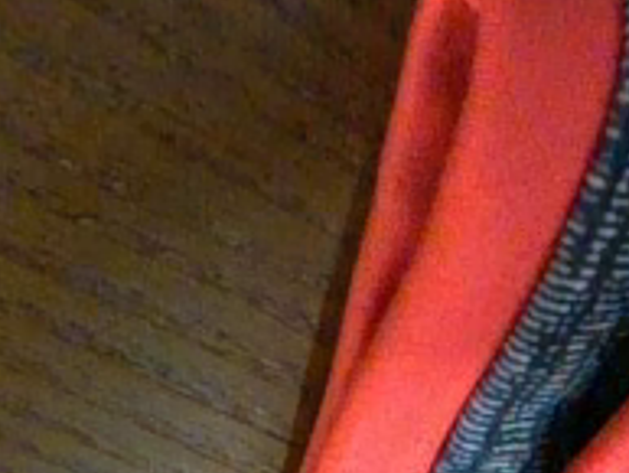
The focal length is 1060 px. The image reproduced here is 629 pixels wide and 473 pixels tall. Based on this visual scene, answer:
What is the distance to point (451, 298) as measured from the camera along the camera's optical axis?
0.076 meters

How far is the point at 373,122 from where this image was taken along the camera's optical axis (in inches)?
3.16

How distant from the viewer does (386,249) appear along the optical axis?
0.079 metres

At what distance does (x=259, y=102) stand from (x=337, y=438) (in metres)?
0.026

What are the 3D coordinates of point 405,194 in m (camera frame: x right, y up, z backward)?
(0.007, 0.003, -0.077)

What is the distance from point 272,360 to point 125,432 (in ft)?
0.044

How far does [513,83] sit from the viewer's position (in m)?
0.071

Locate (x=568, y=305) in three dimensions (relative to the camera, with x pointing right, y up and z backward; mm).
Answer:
(18, -5, -77)

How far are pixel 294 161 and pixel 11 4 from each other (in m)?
0.023

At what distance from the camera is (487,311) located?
76mm

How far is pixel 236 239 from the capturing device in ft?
0.266

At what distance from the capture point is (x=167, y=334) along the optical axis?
0.083 m

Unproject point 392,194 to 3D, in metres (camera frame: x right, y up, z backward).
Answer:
(0.006, 0.003, -0.078)

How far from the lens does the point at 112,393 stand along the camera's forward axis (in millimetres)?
83

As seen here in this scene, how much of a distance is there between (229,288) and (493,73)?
0.026 meters

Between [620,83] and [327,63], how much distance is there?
0.81 inches

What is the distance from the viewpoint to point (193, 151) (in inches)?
3.04

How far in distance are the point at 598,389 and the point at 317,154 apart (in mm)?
29
